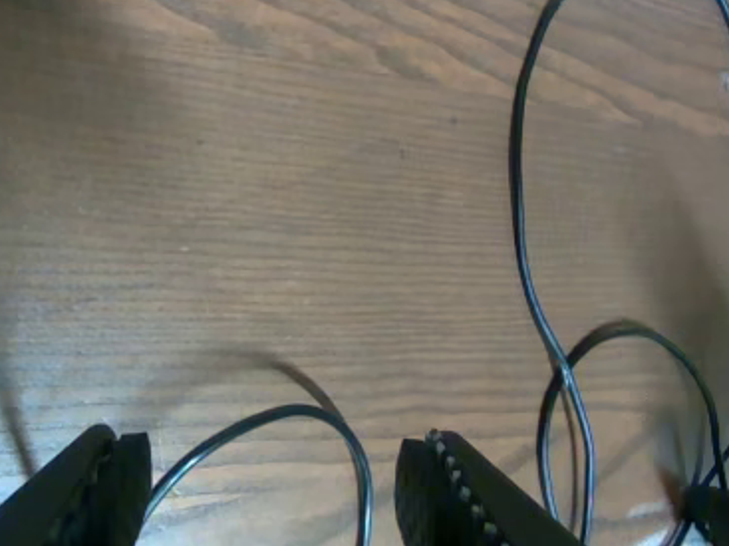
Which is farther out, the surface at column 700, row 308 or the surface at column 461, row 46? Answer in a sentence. Of the surface at column 700, row 308 and the surface at column 461, row 46, the more remote from the camera is the surface at column 700, row 308.
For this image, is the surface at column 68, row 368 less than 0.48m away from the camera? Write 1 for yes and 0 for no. 1
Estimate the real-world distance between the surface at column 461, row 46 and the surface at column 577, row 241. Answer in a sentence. As the crow flies, the surface at column 461, row 46 to the surface at column 577, row 241 is 0.130m.
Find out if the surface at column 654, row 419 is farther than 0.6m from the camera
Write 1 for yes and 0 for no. 0
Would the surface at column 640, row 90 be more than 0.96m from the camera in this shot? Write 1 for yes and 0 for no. 0
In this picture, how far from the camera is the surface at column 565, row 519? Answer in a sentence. As far as I can tell, the surface at column 565, row 519 is 0.375m from the camera.
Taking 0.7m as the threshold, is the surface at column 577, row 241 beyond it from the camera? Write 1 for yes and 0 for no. 0
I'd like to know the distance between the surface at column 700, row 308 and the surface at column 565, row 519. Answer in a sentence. The 3D distance between the surface at column 700, row 308 and the surface at column 565, row 519 comes to 0.179m.
